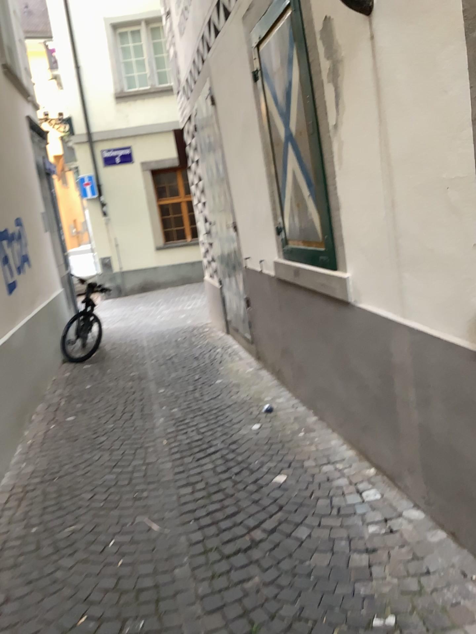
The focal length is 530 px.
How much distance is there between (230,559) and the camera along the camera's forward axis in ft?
7.60

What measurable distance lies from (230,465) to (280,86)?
226 cm

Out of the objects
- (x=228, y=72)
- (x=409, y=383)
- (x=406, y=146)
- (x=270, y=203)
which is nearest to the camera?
(x=406, y=146)

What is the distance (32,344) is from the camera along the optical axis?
16.2ft

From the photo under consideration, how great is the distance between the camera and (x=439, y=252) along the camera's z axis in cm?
190

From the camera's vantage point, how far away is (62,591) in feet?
7.28

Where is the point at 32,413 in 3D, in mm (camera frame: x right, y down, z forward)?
(-1697, 809, 4375)

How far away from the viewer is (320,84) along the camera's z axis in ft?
8.41

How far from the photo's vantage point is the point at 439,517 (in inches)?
87.7

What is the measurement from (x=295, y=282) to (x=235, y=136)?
1539 millimetres

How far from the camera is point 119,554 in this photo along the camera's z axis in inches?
96.4

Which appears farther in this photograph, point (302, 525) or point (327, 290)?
point (327, 290)

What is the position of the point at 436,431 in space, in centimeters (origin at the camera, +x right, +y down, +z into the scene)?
(78, 46, 211)

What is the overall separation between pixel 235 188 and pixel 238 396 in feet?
6.00

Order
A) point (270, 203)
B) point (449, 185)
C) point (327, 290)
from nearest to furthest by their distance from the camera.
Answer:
point (449, 185) < point (327, 290) < point (270, 203)

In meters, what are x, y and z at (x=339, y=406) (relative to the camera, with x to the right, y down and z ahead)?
(0.60, 0.55, 3.19)

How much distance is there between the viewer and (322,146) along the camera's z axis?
2.71 metres

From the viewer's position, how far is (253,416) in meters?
3.93

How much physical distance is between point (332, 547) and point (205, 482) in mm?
961

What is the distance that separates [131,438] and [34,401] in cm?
122

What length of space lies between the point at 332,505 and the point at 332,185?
5.21ft

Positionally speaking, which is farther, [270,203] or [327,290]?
[270,203]

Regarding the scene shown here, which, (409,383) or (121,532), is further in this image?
(121,532)
